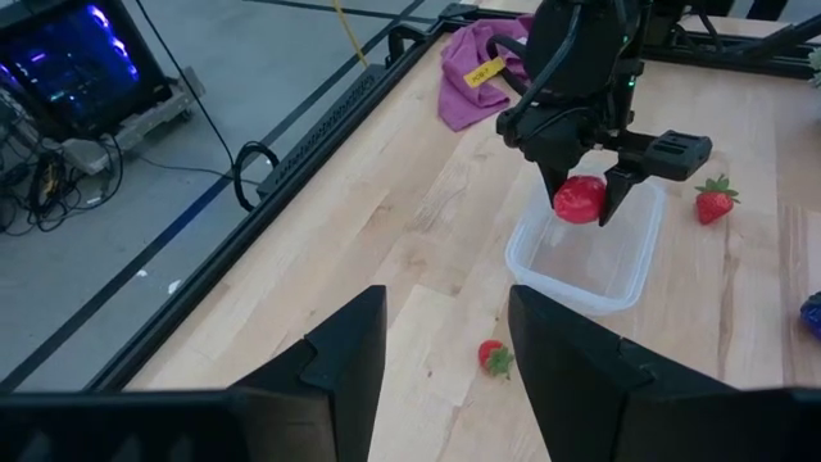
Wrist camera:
Q1. Measure the width of the red fruit located at <580, 196> from the image.
A1. 4.3 centimeters wide.

Q2. How far off is the red fruit located at <580, 196> from whoever took this picture?
A2. Its depth is about 38.0 centimeters.

